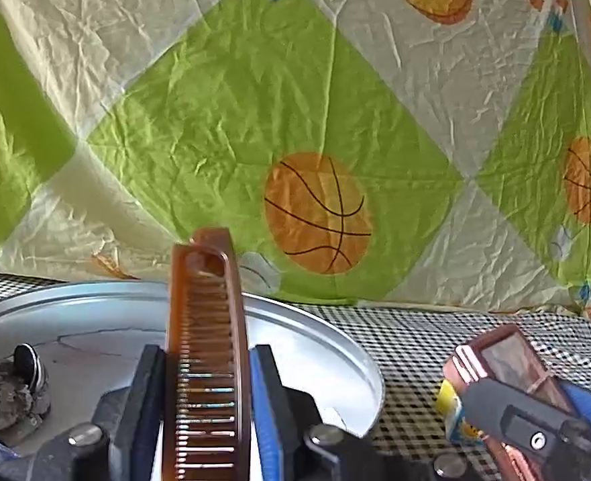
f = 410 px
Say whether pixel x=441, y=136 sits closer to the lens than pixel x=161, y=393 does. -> No
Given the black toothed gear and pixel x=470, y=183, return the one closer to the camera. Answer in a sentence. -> I can't tell, because I don't see any black toothed gear.
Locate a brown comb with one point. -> x=205, y=373
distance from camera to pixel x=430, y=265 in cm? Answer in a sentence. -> Looking through the camera, pixel x=430, y=265 is about 60.0 centimetres away.
